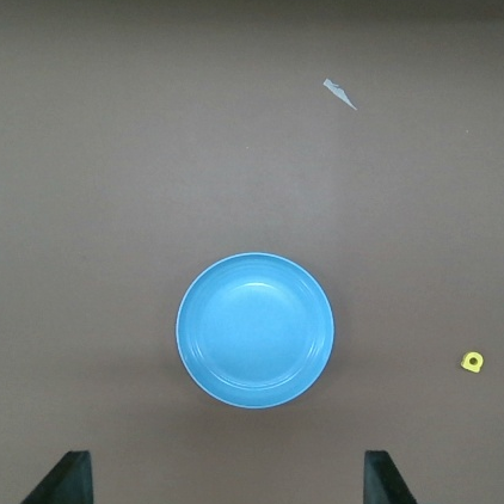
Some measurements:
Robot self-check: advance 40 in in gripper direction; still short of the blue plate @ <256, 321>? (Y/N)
N
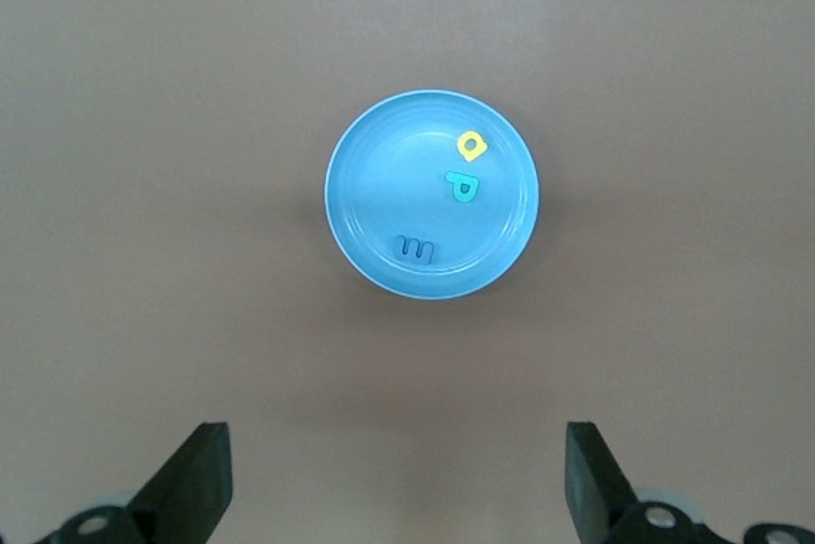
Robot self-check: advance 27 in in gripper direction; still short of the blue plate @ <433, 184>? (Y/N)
N
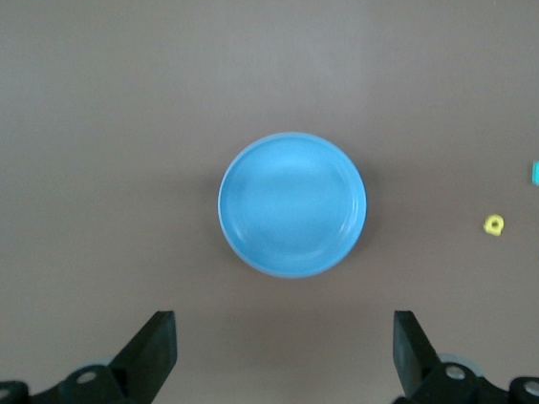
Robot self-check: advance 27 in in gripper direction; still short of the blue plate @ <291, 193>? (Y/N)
N
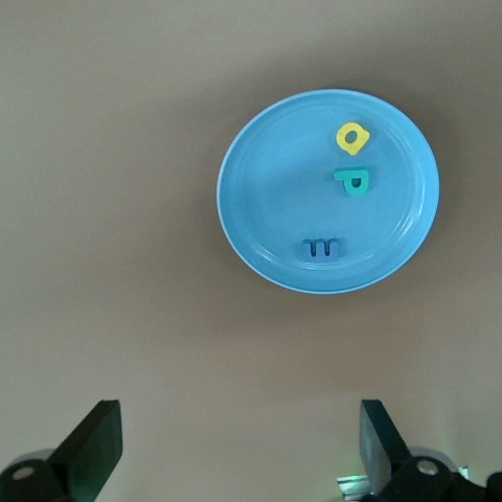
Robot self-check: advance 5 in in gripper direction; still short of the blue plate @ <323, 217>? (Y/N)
Y
